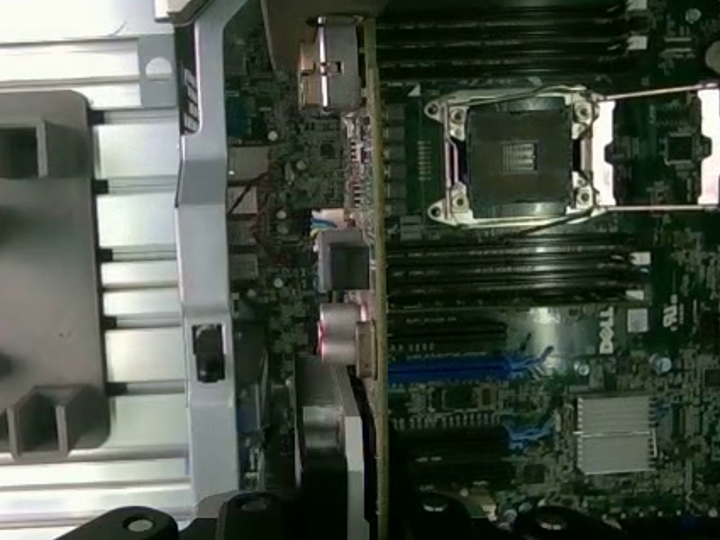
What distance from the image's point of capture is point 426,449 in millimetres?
387

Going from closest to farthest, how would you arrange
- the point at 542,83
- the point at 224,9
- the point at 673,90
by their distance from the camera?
the point at 224,9
the point at 673,90
the point at 542,83

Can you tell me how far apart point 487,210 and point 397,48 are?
0.332ft

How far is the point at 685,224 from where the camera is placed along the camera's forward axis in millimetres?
389

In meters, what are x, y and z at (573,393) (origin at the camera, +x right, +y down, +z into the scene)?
(0.121, 0.070, 0.393)

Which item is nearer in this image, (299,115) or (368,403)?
(368,403)

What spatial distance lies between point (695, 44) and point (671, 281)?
132mm

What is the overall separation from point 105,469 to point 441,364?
208 millimetres

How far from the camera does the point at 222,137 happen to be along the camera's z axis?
0.227 metres

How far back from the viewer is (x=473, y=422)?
389mm

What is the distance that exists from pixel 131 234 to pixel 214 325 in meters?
0.183

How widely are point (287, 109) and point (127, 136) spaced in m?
0.095

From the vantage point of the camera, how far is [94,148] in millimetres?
370

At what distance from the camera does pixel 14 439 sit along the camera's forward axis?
13.35 inches

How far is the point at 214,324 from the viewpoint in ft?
0.719

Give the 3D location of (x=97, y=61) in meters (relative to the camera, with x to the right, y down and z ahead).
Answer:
(-0.149, -0.119, 0.364)

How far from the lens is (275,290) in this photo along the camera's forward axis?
0.369 meters

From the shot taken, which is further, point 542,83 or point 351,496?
point 542,83

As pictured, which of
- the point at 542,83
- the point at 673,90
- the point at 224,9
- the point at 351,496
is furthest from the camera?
the point at 542,83

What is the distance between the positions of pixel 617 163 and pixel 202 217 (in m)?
0.255

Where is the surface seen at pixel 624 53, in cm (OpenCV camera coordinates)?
(14.3, -11.8, 36.9)

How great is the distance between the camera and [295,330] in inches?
14.69
